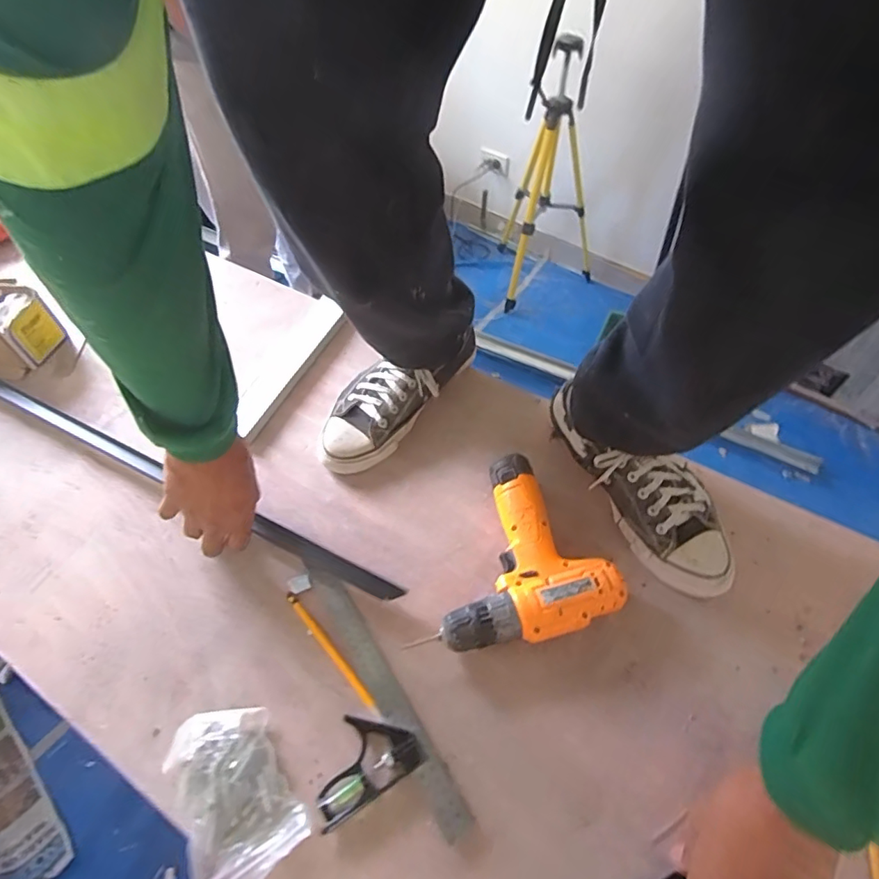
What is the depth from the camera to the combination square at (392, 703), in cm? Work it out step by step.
Opposite edges: (306, 565), (468, 831)
Physical size across the view ≈ 29.0 cm
Size in pixels = √((468 - 306)² + (831 - 565)²) = 311 px
Focal length ≈ 530 px
Depth = focal length · physical size / size in pixels = 530 · 29.0 / 311 = 49.4 cm
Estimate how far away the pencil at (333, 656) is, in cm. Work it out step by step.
Opposite edges: (288, 594), (378, 712)
Physical size across the view ≈ 14.8 cm
Size in pixels = √((378 - 288)² + (712 - 594)²) = 148 px
Depth = focal length · physical size / size in pixels = 530 · 14.8 / 148 = 53.0 cm
